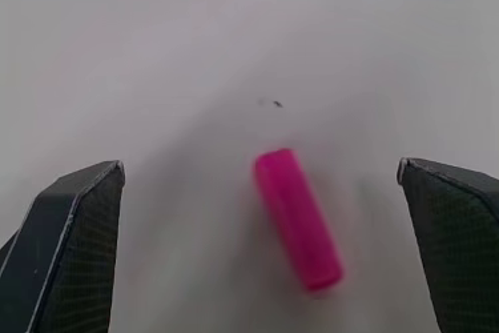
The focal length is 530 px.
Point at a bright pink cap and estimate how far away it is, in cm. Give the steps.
Location: (281, 183)
Edge pixels: (268, 153), (328, 286)
Apparent span = √((328 - 268)² + (286 - 153)²) = 146 px
Physical span ≈ 3.1 cm
Distance = focal length · physical span / apparent span = 530 · 3.1 / 146 = 11.3 cm
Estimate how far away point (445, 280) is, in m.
0.084
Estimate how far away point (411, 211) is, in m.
0.097
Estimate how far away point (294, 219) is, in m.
0.110
